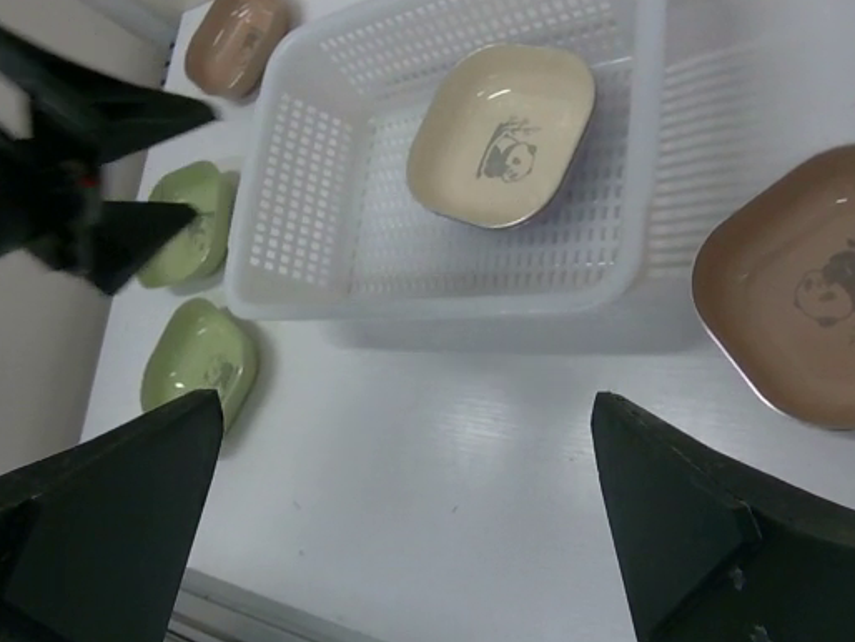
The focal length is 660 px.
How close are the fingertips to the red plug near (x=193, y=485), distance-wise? This photo doesn't show any red plug.
Find a brownish-pink plate. Give the pixel, then the depth in inches. (x=830, y=286), 15.1 in
